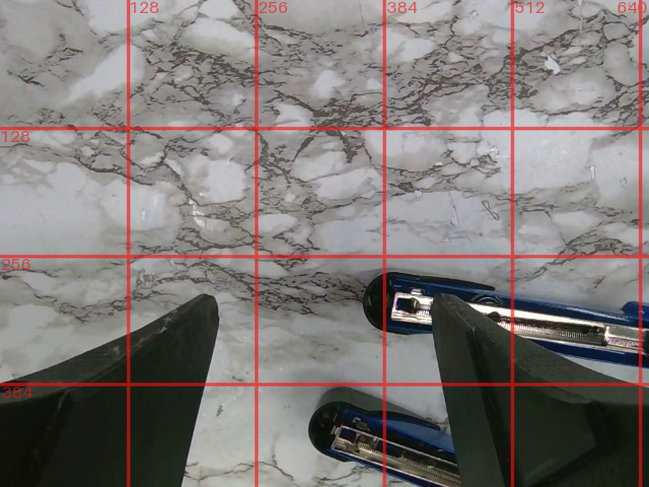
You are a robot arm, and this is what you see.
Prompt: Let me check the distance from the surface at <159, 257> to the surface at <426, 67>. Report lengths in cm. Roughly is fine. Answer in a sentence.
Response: A straight line from the surface at <159, 257> to the surface at <426, 67> would be 16 centimeters long.

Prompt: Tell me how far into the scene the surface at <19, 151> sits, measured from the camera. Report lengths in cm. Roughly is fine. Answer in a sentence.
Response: The distance from the camera to the surface at <19, 151> comes out to 22 centimeters.

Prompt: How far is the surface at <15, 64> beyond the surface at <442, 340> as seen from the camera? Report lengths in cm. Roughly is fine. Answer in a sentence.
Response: The front-to-back separation from the surface at <442, 340> back to the surface at <15, 64> is 8 centimeters.

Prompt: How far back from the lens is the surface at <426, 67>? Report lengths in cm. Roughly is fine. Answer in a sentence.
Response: The distance from the camera to the surface at <426, 67> is 21 centimeters.

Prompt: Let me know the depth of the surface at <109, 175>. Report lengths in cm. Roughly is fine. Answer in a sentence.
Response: Judging by eye, the surface at <109, 175> is 22 centimeters from the camera.

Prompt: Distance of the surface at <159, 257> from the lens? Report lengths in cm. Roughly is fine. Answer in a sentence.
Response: Seen from the camera, the surface at <159, 257> lies at a depth of 22 centimeters.

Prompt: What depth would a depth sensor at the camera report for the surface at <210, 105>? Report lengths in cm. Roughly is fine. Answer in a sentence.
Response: From the lens, the surface at <210, 105> is about 22 centimeters away.

